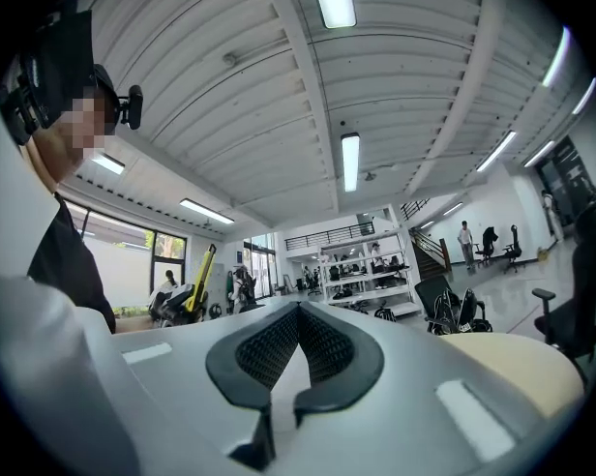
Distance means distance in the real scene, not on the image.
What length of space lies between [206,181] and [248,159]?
851 millimetres

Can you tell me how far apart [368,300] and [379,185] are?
282.3 cm

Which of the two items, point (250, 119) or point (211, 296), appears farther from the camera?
point (211, 296)

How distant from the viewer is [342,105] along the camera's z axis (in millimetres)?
1187

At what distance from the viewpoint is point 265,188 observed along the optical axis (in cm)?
256.9

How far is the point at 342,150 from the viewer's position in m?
1.433

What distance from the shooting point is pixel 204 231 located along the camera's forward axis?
154.88 inches

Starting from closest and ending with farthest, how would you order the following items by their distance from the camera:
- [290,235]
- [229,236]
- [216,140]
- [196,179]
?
[216,140]
[196,179]
[229,236]
[290,235]

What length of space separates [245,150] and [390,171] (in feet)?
8.609

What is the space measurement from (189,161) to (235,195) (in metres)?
1.137

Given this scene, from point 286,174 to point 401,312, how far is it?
343.2 cm

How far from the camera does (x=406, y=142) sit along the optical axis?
1.673 metres

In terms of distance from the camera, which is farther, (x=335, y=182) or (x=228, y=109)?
(x=335, y=182)

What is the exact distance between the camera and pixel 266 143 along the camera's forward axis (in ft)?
5.283

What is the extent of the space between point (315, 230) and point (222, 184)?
16.867 ft

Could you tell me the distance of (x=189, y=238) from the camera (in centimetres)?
355.1

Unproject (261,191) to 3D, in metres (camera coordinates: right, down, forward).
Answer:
(-0.694, -0.892, 2.645)

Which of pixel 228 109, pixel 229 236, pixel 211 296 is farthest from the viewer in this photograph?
pixel 229 236

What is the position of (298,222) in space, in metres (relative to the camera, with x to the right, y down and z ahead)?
(0.013, -0.443, 4.010)

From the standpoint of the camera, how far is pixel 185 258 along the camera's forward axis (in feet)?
11.417

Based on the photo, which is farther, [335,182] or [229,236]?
[229,236]

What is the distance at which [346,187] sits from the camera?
2.207 metres

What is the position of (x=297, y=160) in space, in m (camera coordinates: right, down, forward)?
(-0.009, -1.148, 1.977)
